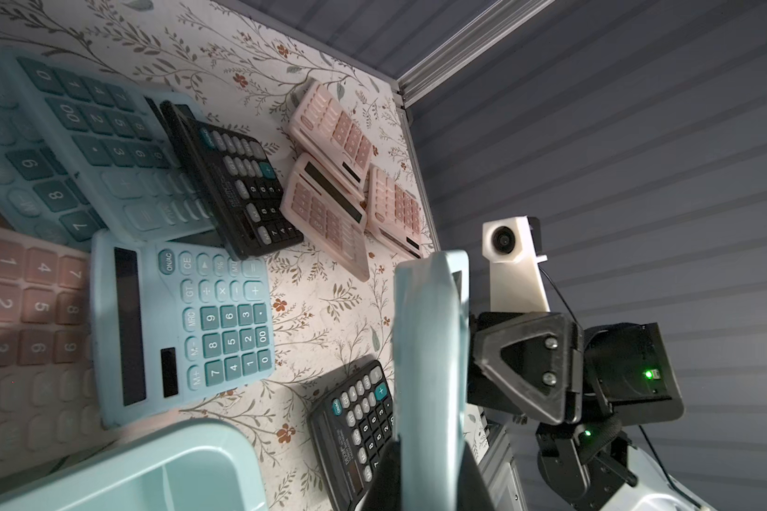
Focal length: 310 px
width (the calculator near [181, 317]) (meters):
0.137
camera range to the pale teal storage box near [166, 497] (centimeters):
21.3
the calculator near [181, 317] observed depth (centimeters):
24.5
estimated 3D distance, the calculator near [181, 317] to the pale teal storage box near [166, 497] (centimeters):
11.6
